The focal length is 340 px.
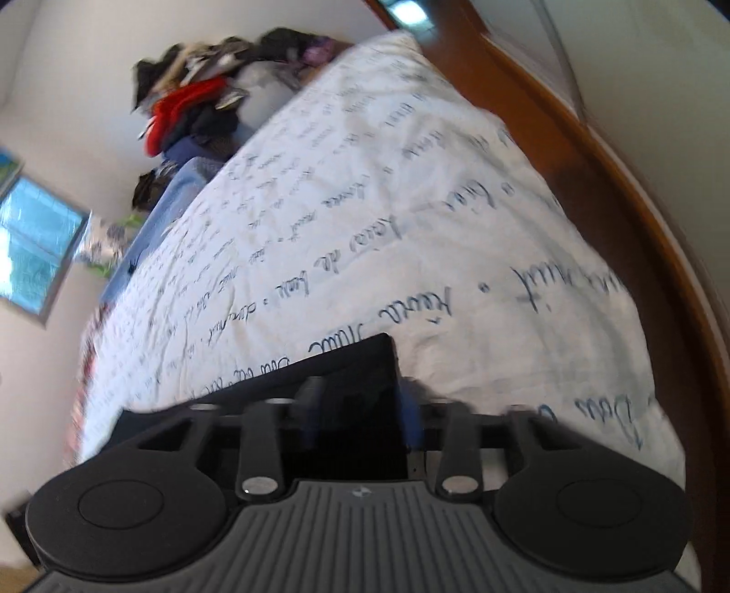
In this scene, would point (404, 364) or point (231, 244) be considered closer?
point (404, 364)

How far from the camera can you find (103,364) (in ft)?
2.58

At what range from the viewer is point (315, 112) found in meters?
0.40

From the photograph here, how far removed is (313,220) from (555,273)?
19.6 cm

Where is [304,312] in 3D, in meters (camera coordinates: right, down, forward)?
(-0.038, 0.003, 0.224)

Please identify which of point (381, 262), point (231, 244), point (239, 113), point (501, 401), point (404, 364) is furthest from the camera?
point (239, 113)

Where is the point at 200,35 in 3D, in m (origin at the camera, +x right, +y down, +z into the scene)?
(-1.125, -1.908, 1.605)

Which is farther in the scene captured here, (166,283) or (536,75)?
(536,75)

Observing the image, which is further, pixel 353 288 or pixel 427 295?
pixel 353 288

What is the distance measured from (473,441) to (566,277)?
0.09m

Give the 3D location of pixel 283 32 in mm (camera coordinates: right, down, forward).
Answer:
(-515, -1814, 1653)

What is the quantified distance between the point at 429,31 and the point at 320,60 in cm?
71.4

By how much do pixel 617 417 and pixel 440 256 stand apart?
11.2cm

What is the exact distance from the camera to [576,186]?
660mm

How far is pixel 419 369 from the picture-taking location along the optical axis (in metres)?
0.14

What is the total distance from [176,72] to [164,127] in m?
0.42

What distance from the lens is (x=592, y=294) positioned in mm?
123

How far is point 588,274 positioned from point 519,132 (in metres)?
0.93

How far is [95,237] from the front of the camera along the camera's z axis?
6.619ft

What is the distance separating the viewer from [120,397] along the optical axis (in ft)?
1.71

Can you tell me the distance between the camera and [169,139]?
165.2 cm

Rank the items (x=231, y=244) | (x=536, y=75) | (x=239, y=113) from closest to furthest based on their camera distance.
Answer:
(x=231, y=244), (x=536, y=75), (x=239, y=113)

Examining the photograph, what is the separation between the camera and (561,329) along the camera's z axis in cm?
11.6
